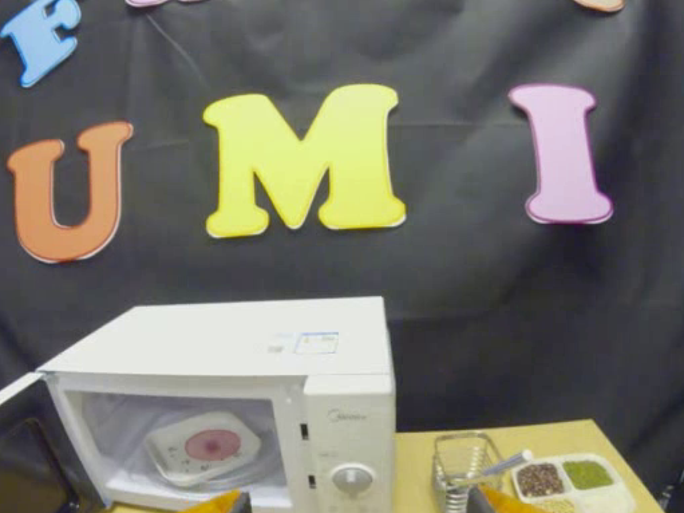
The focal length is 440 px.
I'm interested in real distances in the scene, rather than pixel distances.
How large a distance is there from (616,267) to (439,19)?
2.057ft

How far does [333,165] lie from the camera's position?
29.12 inches

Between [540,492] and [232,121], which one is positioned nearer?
[540,492]

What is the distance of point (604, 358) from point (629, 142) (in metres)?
0.488

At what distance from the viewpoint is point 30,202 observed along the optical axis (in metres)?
0.678

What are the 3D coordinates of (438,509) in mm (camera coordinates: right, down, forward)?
(120, 342, 422)

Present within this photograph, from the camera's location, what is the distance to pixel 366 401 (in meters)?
0.343

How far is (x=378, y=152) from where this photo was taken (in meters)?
0.731

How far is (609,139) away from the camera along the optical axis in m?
0.667

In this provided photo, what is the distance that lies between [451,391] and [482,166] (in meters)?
0.469

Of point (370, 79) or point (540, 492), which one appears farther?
point (370, 79)

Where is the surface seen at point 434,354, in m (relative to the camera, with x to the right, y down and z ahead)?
(0.168, 0.197, 0.738)

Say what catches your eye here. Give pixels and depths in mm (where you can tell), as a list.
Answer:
- microwave oven (232,402)
- wire basket (461,476)
- round knob (352,480): 352 mm
- divided food tray (573,484): 420 mm

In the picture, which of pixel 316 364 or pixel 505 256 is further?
pixel 505 256

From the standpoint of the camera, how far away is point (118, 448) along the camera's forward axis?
475 millimetres

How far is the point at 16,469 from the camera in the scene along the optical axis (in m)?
0.299

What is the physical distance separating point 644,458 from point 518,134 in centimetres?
88.0

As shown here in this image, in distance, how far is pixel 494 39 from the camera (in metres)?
0.678
